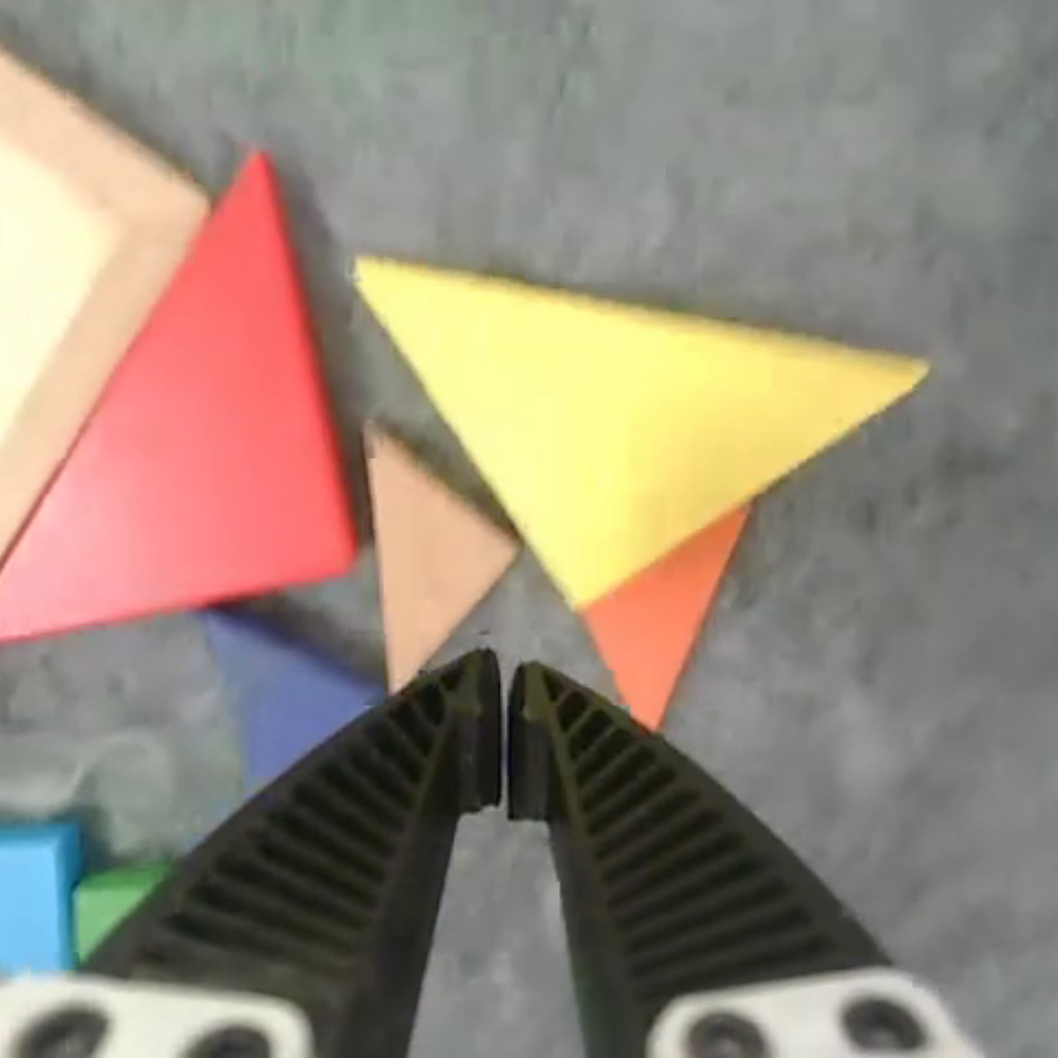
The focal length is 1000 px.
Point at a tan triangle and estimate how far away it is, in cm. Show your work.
Location: (430, 554)
Endpoints: (377, 559), (518, 545)
Span in the image = sqrt((518 - 377)**2 + (559 - 545)**2) = 142 px
Actual span ~ 2.5 cm
Distance = focal length * actual span / span in the image = 1000 * 2.5 / 142 = 17.6 cm
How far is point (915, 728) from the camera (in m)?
0.199
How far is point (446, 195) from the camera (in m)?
0.173
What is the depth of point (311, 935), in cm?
8.4
